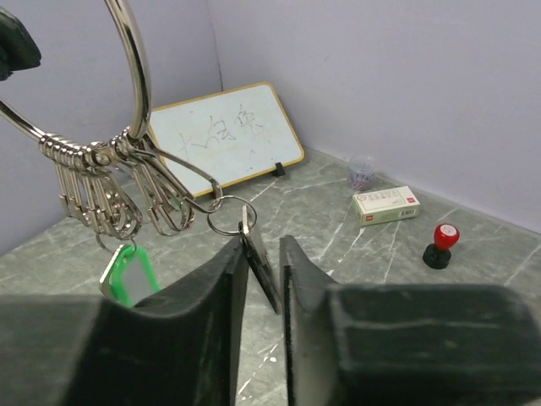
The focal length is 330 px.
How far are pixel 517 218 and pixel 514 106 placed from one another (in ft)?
0.723

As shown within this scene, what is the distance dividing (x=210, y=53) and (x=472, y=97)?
613mm

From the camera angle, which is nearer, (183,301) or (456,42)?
(183,301)

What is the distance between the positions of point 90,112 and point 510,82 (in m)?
0.753

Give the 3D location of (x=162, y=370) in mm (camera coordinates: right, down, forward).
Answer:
(-19, 28, 55)

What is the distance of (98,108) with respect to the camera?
0.671 m

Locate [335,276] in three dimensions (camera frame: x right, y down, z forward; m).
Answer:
(0.096, 0.124, 0.547)

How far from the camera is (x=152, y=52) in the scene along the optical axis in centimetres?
72.0

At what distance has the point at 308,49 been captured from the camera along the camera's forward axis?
27.45 inches

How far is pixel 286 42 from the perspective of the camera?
72.2 cm

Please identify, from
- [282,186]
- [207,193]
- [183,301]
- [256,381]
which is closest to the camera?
[183,301]

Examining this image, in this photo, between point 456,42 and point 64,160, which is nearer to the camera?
point 64,160

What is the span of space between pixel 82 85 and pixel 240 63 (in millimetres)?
371

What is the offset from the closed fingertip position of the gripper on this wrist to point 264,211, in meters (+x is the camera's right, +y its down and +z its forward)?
(-0.022, 0.006, 0.515)

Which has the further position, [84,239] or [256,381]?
[84,239]

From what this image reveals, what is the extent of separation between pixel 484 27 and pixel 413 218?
331 millimetres

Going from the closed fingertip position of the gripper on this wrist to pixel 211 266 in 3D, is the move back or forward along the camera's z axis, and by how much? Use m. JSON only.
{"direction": "back", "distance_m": 0.048}

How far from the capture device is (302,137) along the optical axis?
0.850 metres

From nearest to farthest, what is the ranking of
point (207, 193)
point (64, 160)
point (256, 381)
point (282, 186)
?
point (64, 160)
point (256, 381)
point (207, 193)
point (282, 186)

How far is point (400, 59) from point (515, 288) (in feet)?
1.403

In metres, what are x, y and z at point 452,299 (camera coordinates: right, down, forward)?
(0.018, 0.010, 0.034)

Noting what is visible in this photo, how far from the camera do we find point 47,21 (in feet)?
1.802

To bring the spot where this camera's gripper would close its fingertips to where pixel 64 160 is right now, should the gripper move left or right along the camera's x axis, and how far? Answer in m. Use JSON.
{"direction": "left", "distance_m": 0.072}

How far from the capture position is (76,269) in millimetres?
576

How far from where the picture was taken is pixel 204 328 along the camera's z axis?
73 millimetres

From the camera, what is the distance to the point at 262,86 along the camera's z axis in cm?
78.2

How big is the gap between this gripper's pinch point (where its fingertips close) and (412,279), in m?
0.460
